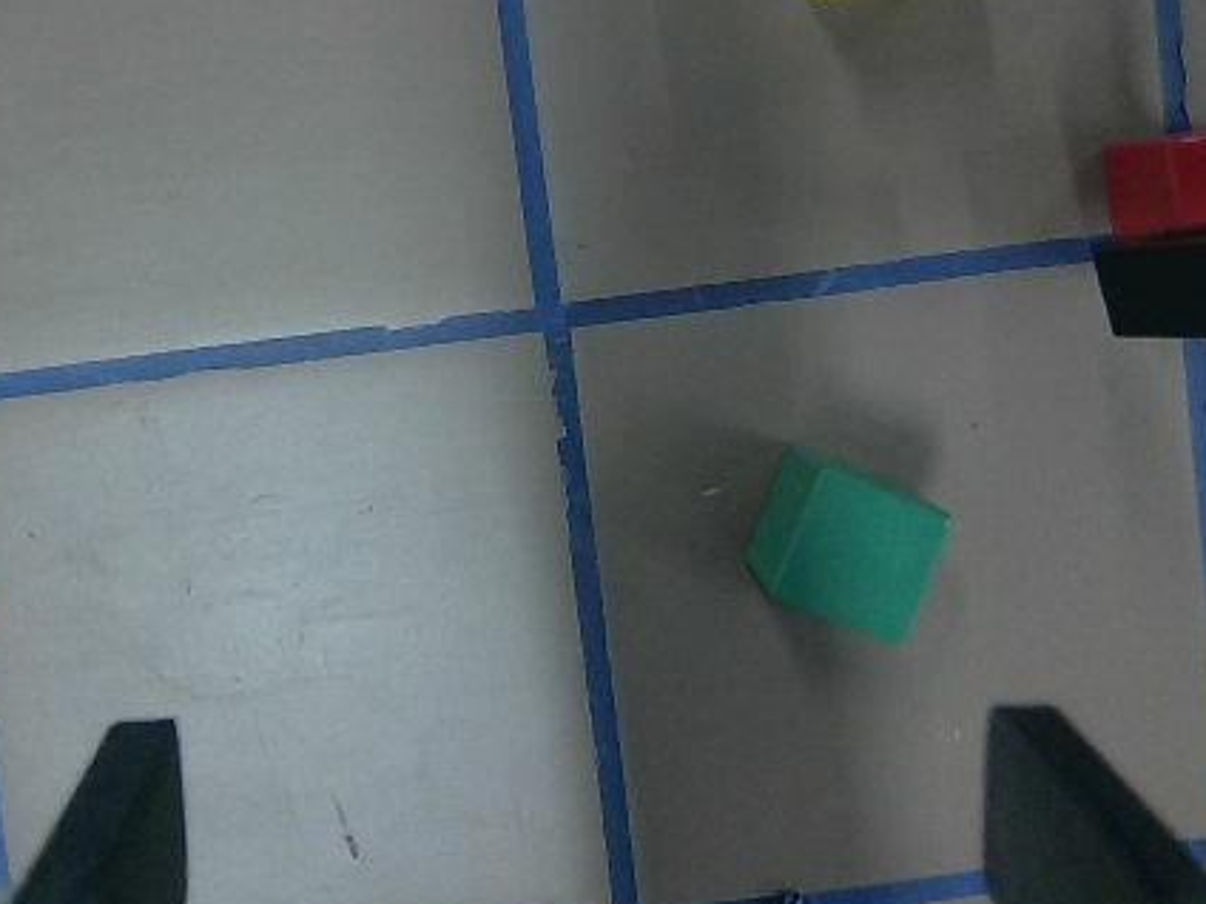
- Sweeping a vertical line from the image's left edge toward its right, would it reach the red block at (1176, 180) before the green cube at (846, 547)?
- no
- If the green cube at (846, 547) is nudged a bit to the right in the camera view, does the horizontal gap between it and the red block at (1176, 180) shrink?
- yes
